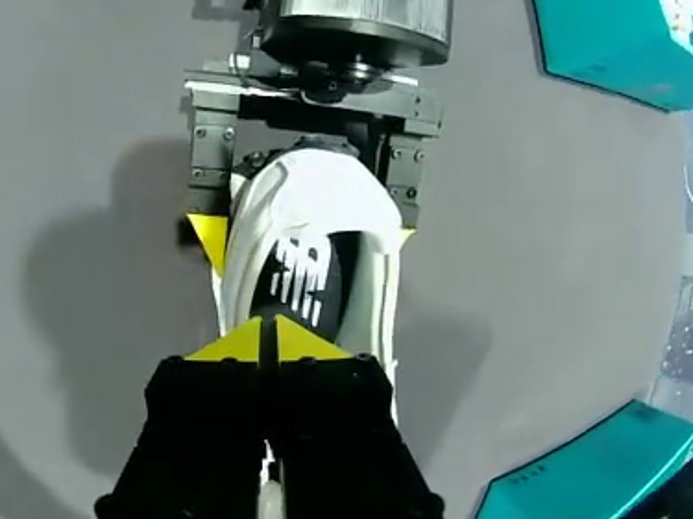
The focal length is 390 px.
Query: Given pixel (263, 133) and pixel (536, 244), return the one farther from the camera.
Result: pixel (536, 244)
Query: How far back from the lens is the dark insole at pixel (302, 279), in centimetres? No need to be exact. Digits only.
Result: 21
Query: Which of pixel (560, 161) and pixel (115, 301) is the camera farther from?
Result: pixel (560, 161)
Query: Distance from camera: which is greater, pixel (464, 357) or pixel (128, 143)?
Result: pixel (464, 357)
Query: what is distance of pixel (165, 183) to the camera
Measure in centimetres. No need to be exact. Digits only.
Result: 22
Query: Can you measure pixel (464, 357) to the dark insole at pixel (302, 279), in centimetres? No need to be exact. Digits only.
Result: 17
